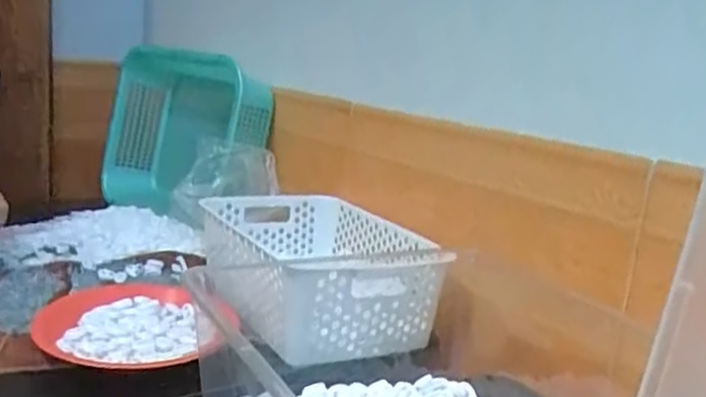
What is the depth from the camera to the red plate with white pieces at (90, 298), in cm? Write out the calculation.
Opposite edges: (40, 349), (197, 350)
Actual size across the line of sight ≈ 16.2 cm
Apparent size = sqrt((197 - 40)^2 + (350 - 349)^2) = 157 px
Focal length ≈ 680 px
Depth = focal length * actual size / apparent size = 680 * 16.2 / 157 = 70.2 cm
